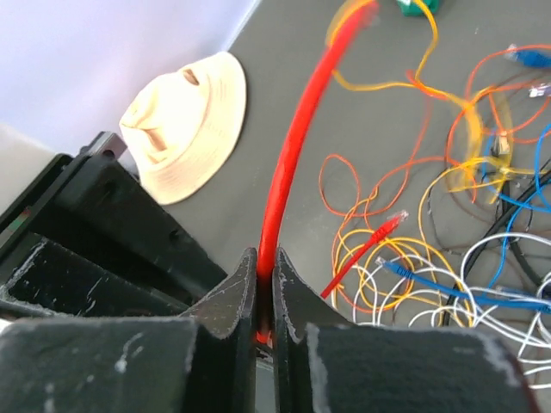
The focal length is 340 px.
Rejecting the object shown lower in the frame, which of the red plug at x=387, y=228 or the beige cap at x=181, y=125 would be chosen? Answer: The beige cap.
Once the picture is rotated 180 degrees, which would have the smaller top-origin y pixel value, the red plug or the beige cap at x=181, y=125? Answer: The red plug.
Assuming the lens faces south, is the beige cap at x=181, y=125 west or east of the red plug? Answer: East.
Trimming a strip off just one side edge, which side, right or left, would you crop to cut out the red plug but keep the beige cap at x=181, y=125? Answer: Right.
